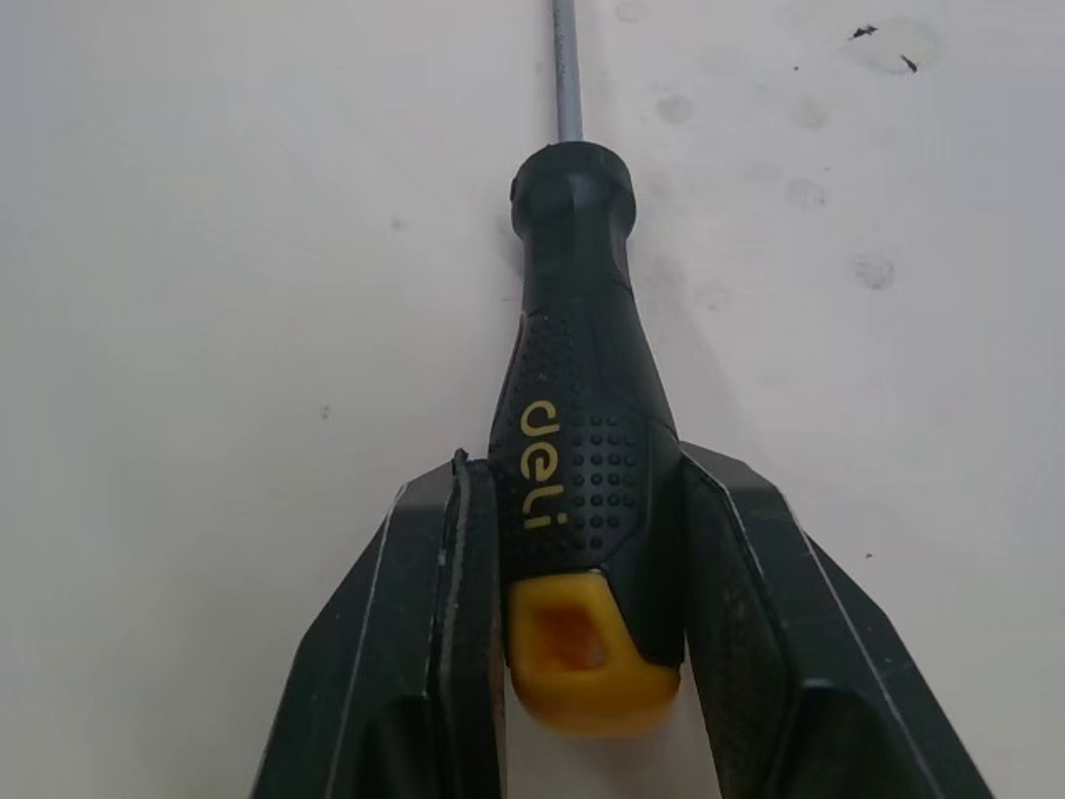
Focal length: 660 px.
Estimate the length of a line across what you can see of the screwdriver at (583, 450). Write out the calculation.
Actual size ≈ 8.3 cm
Opposite edges: (553, 146), (611, 734)
Size in pixels = √((611 − 553)² + (734 − 146)²) = 591 px
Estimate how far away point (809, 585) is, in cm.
6.2
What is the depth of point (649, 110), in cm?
12.1
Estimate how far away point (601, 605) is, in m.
0.07
